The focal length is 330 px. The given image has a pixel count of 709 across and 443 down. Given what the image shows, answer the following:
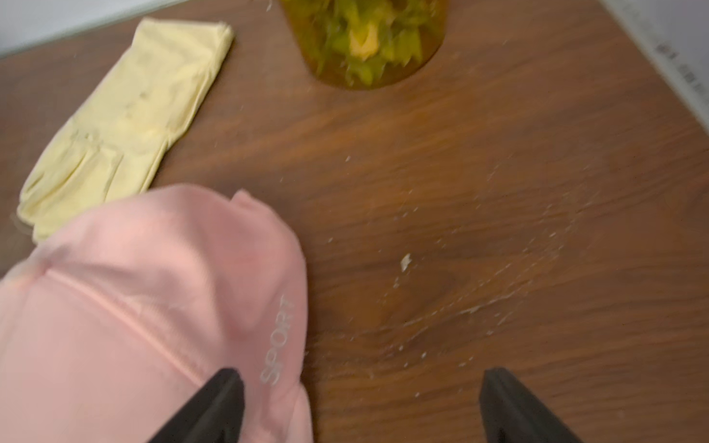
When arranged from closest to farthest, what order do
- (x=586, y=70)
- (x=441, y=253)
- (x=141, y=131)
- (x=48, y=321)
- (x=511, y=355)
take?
(x=48, y=321)
(x=511, y=355)
(x=441, y=253)
(x=586, y=70)
(x=141, y=131)

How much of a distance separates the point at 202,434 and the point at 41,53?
0.542 m

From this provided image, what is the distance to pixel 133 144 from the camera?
292 millimetres

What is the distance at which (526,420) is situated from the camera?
0.072 m

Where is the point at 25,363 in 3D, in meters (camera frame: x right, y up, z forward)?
(-0.125, -0.050, 0.123)

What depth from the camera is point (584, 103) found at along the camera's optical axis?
0.251m

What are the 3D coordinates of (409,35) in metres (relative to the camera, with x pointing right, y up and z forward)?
(0.045, 0.141, 0.255)

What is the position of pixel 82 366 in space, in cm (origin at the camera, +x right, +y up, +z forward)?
(-10.5, -5.2, 12.5)

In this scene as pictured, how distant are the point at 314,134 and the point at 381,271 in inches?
4.99

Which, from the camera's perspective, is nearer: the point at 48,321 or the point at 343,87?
the point at 48,321

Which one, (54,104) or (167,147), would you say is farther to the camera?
(54,104)

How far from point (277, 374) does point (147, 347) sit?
0.237 feet

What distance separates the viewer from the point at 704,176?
0.716 feet

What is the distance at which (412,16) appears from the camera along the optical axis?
0.800 feet

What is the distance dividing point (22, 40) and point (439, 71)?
0.554 m

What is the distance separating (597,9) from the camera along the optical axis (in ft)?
0.938

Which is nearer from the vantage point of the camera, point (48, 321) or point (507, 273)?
point (48, 321)

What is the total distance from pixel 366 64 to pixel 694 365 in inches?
10.69

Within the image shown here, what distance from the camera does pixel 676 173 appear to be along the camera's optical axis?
8.74 inches

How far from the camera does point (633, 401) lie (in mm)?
181

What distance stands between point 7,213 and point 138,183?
0.488 feet

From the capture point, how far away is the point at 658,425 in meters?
0.176

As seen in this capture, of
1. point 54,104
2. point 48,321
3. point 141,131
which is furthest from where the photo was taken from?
point 54,104
